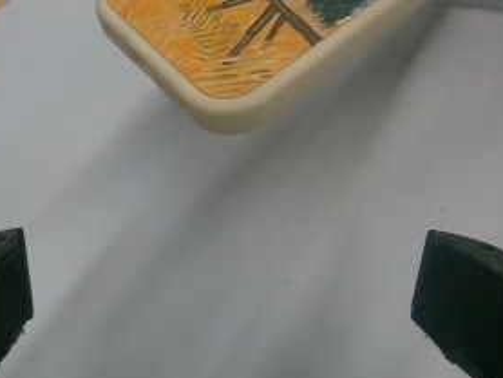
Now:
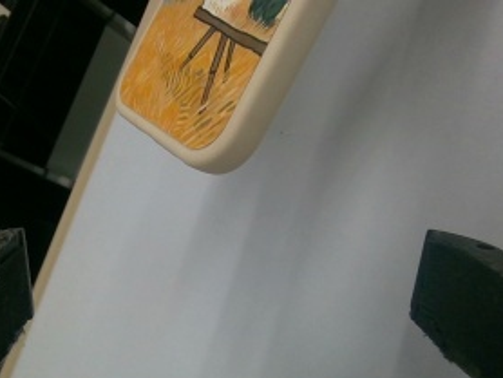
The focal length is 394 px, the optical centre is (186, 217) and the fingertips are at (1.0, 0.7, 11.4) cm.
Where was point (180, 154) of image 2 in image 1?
[182, 92]
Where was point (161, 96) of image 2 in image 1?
[174, 25]
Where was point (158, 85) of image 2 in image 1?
[171, 12]
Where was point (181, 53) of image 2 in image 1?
out of view
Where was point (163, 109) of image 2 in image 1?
[173, 38]
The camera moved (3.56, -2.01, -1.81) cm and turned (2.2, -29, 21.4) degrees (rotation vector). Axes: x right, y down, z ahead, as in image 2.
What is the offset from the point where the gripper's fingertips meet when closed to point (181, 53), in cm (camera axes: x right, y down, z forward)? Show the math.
Match in image 1: out of view, so can't triangulate
Estimated depth ≈ 13.2 cm
Right of the camera = (x - centre x) * depth / focal length = (181 - 186) * 13.2 / 394 = -0.2 cm
Down from the camera = (y - centre y) * depth / focal length = (53 - 217) * 13.2 / 394 = -5.5 cm
Offset = (right, down, depth) - fingertips = (-0.2, -5.5, 13.2) - (1.0, 0.7, 11.4) = (-1.2, -6.2, 1.8) cm
If I closed now, would that point be between the fingertips? no
